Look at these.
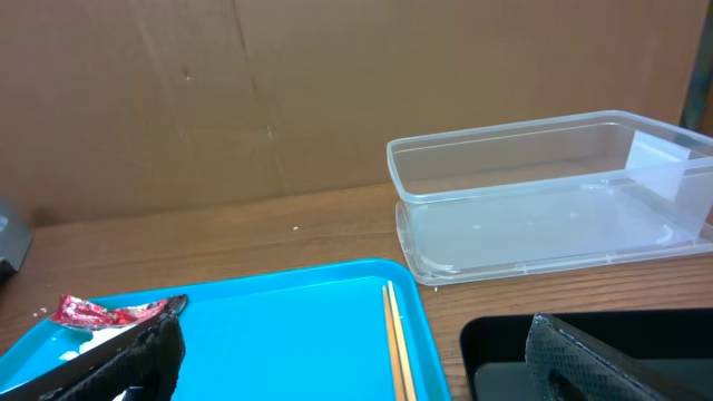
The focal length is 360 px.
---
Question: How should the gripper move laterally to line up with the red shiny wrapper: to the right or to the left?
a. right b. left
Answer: b

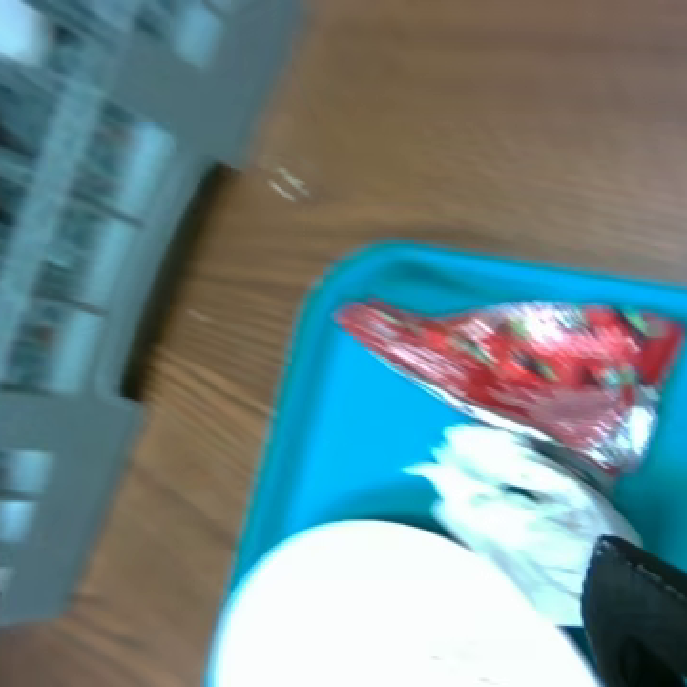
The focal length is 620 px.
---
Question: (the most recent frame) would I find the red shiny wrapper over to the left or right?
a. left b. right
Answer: b

